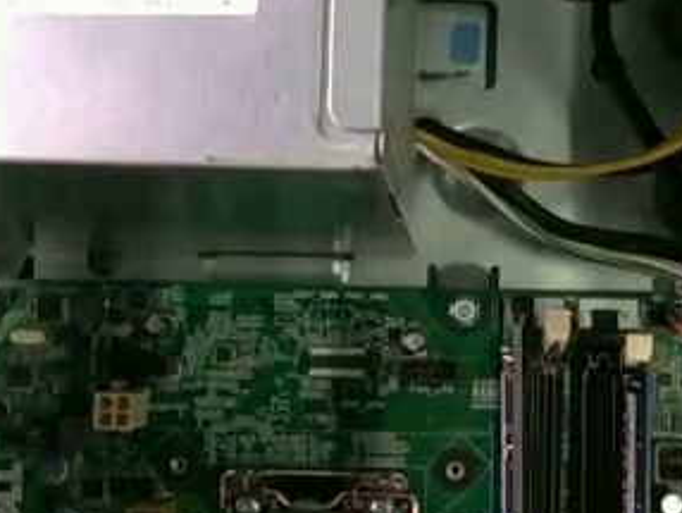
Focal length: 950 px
In camera coordinates, pixel <428, 48> has a depth of 27.4 centimetres.
In camera coordinates, pixel <211, 464> has a depth of 26.2 centimetres.
In camera coordinates, pixel <39, 423> has a depth of 26.9 centimetres.
In camera coordinates, pixel <156, 204> has a depth of 16.8 centimetres.
In camera coordinates, pixel <478, 256> has a depth of 26.9 centimetres.
